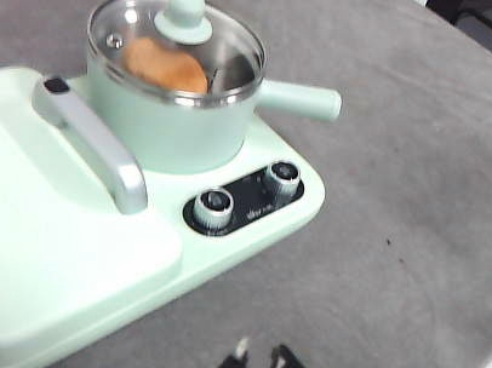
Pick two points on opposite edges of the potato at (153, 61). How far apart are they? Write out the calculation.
True size ≈ 7.7 cm
Edges: (123, 48), (208, 85)
Size in pixels = √((208 − 123)² + (85 − 48)²) = 93 px
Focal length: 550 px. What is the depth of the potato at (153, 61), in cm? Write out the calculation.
Distance = focal length × true size ÷ size in pixels = 550 × 7.7 ÷ 93 = 45.5 cm
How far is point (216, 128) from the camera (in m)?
0.48
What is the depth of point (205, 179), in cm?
51.3
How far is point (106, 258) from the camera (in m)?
0.39
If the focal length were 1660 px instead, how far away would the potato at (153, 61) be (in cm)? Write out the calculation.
Distance = focal length × true size ÷ size in pixels = 1660 × 7.7 ÷ 93 = 137.4 cm
